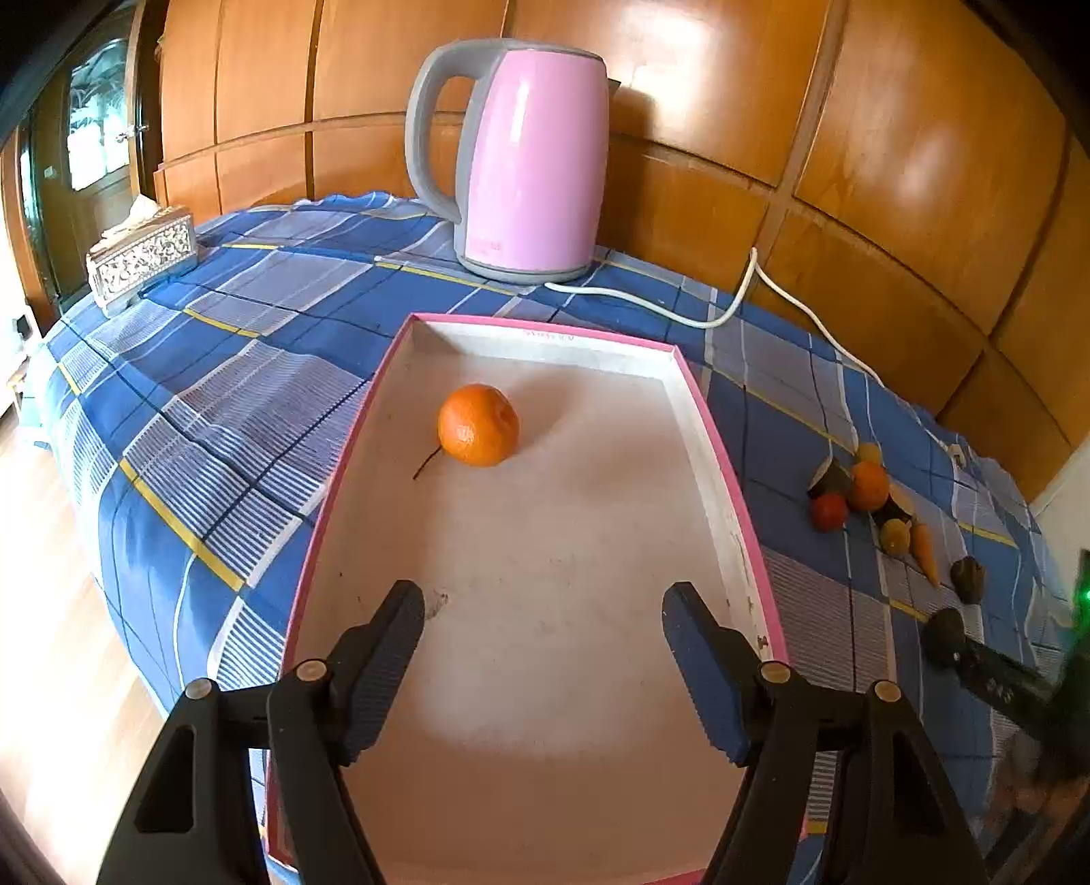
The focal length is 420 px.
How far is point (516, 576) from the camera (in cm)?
17.9
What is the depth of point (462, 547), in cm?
18.4
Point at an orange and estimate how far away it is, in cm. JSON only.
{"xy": [478, 422], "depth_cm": 19.0}
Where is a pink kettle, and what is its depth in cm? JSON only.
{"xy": [524, 207], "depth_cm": 31.4}
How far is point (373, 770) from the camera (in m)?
0.12
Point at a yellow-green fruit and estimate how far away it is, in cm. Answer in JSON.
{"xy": [894, 536], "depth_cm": 22.7}
